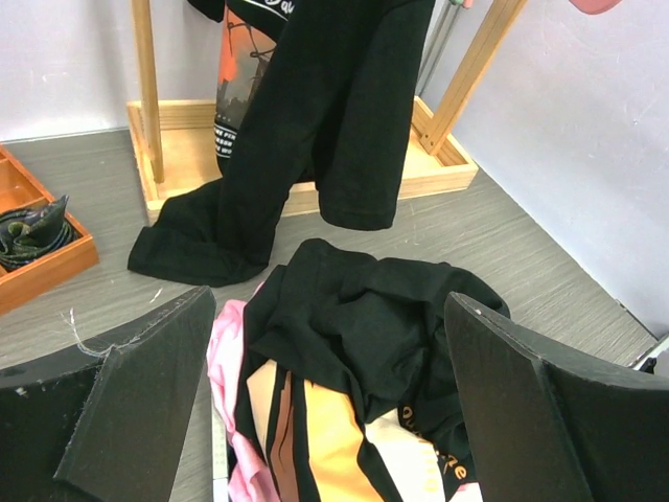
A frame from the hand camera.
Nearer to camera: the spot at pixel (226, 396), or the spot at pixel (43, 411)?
The spot at pixel (43, 411).

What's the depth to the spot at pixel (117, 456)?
Approx. 8.4 cm.

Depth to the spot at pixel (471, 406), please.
Approx. 12.1 cm.

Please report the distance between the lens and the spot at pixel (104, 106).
Approx. 64.6 cm.

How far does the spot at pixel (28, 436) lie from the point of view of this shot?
Approx. 6.0 cm.

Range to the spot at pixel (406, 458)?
Approx. 28.4 cm.

